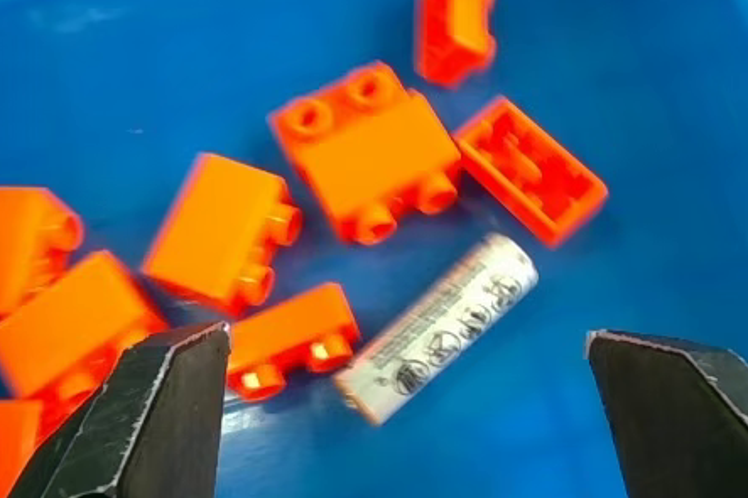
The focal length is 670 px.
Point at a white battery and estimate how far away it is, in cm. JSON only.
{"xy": [495, 274], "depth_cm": 14.5}
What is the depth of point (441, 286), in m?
0.146
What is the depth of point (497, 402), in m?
0.149
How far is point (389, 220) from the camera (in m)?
0.152
